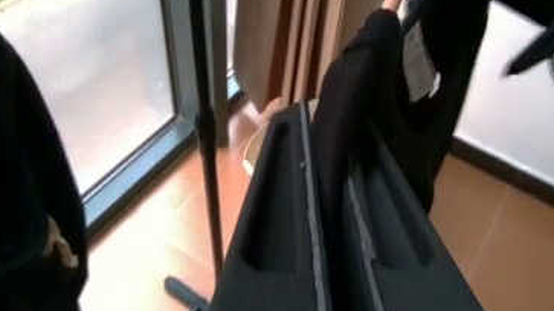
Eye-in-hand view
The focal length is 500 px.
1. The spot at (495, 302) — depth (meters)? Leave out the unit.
1.40
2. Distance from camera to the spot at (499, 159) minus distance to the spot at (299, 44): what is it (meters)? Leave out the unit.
0.24
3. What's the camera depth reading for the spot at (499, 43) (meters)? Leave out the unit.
1.37
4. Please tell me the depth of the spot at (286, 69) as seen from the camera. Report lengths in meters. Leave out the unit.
1.50
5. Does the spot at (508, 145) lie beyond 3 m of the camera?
no
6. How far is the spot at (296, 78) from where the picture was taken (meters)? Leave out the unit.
1.51
